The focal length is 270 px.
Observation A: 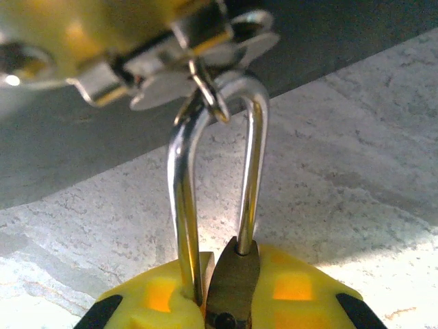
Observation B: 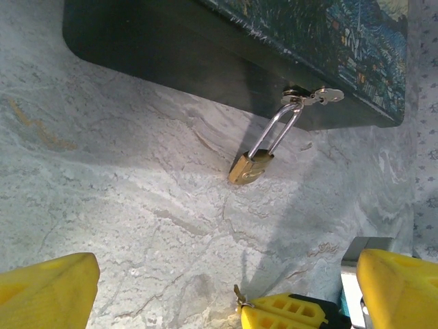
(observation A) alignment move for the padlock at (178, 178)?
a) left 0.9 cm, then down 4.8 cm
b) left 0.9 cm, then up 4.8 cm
b
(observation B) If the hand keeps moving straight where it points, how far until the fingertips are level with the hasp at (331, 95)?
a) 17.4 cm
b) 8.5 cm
b
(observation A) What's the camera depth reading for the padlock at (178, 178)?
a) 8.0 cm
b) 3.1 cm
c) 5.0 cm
c
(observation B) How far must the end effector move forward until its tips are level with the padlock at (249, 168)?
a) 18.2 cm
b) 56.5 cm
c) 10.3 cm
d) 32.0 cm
c
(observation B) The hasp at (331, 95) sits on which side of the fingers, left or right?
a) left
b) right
b
